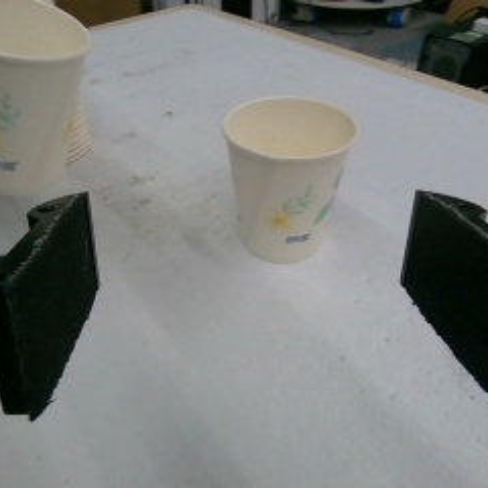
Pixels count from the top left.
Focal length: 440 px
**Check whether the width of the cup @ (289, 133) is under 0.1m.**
Yes.

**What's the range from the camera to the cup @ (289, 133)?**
Approximately 27.2cm.

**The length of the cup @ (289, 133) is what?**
Approximately 9.8cm.

